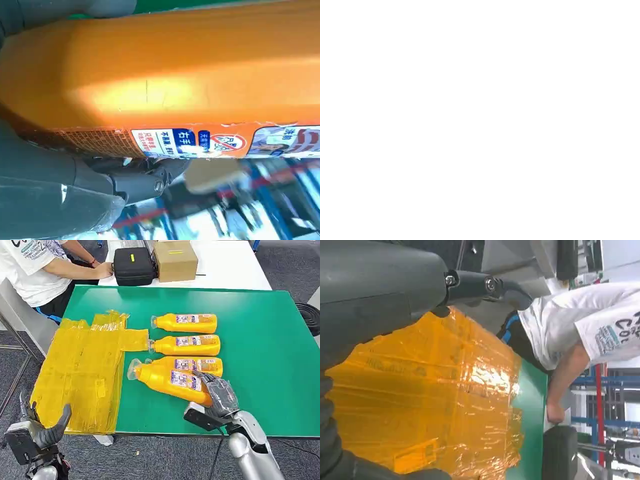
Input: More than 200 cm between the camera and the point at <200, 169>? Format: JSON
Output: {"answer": false}
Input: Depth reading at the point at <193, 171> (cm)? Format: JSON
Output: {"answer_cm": 85.0}
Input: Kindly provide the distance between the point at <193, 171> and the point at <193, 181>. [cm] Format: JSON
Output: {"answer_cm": 3.8}
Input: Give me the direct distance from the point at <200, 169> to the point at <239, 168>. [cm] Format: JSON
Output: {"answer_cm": 13.7}
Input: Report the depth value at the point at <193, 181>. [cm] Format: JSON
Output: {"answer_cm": 84.0}
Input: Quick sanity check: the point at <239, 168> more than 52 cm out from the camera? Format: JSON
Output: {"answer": true}
